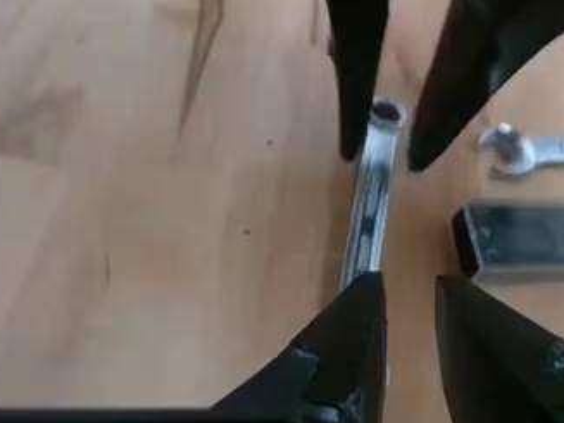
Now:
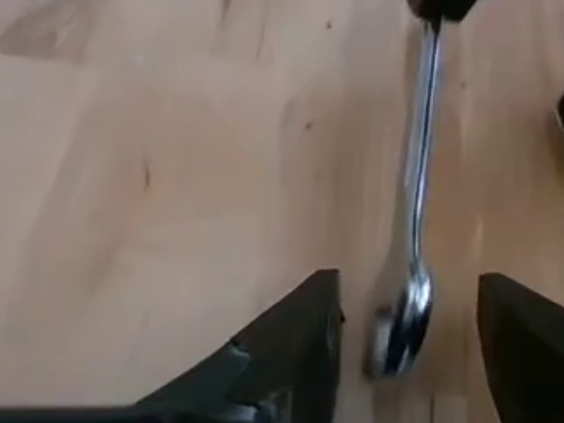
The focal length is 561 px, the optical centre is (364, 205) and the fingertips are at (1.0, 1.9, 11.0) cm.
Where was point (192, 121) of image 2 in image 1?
[148, 224]
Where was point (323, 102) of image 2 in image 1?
[259, 212]
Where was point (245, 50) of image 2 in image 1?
[197, 161]
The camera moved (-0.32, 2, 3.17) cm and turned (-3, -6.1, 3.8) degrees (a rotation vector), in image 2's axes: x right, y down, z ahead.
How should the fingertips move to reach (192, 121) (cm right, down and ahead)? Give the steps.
Match in image 1: (148, 224)
Lens distortion: small
Corrected for the turn = (148, 224) rotated by (3, 6.1, -3.8) degrees = (215, 206)
Parallax in y = 206 - 121 = 85 px
Pixels from centre = 206 - 205 = 1 px
Depth = (focal length × move down - pixels from centre × move ahead) / parallax = (561 × 2 - 1 × 3.17) / 85 = (1122 - 3.17) / 85 = 1118.83 / 85 = 13.2 cm
Right of the camera = (x - centre x) × depth / focal length = (192 - 364) × 13.2 / 561 = -4.0 cm
Down from the camera = (y - centre y) × depth / focal length = (121 - 205) × 13.2 / 561 = -2.0 cm
Offset = (right, down, depth) - fingertips = (-4.0, -2.0, 13.2) - (1.0, 1.9, 11.0) = (-5.0, -3.9, 2.2) cm
Would the fingertips close on that exact spot? no
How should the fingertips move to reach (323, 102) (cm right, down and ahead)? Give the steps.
Match in image 1: (259, 212)
Lens distortion: small
Corrected for the turn = (259, 212) rotated by (3, 6.1, -3.8) degrees = (319, 188)
Parallax in y = 188 - 102 = 86 px
Pixels from centre = 188 - 205 = -17 px
Depth = (focal length × move down - pixels from centre × move ahead) / parallax = (561 × 2 - (-17) × 3.17) / 86 = (1122 - (-53.89)) / 86 = 1175.89 / 86 = 13.7 cm
Right of the camera = (x - centre x) × depth / focal length = (323 - 364) × 13.7 / 561 = -1.0 cm
Down from the camera = (y - centre y) × depth / focal length = (102 - 205) × 13.7 / 561 = -2.5 cm
Offset = (right, down, depth) - fingertips = (-1.0, -2.5, 13.7) - (1.0, 1.9, 11.0) = (-2.0, -4.4, 2.7) cm
Would the fingertips close on that exact spot? no
